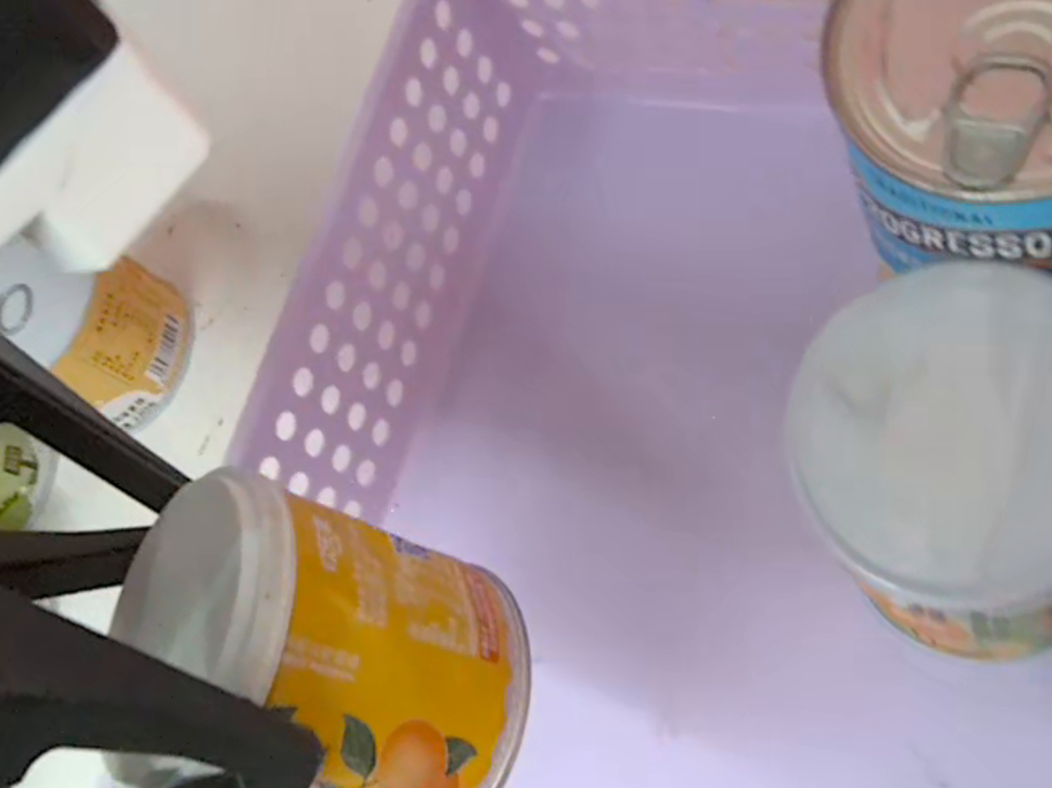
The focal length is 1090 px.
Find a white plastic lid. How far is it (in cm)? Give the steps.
Location: (968, 430)
Edges: (970, 262), (970, 606)
Size in pixels = 606 - 262 = 344 px
True size ≈ 7.5 cm
Depth = focal length * true size / size in pixels = 1090 * 7.5 / 344 = 23.8 cm
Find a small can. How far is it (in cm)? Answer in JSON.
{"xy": [1044, 5], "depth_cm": 24.4}
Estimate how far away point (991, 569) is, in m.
0.236
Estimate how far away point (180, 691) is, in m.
0.185
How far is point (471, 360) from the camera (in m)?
0.417
